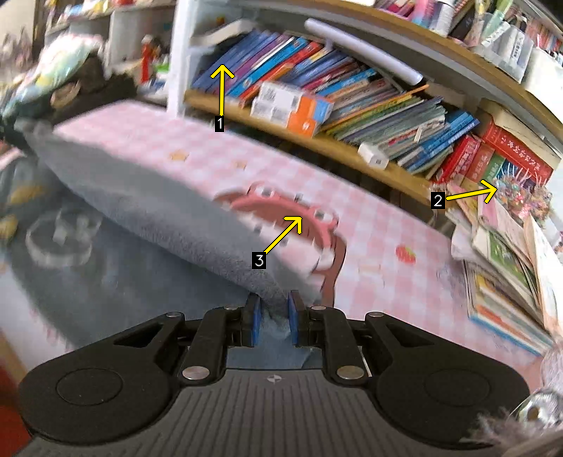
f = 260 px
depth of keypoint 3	14.4 inches
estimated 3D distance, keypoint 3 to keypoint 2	16.2 inches
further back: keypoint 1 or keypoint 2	keypoint 1
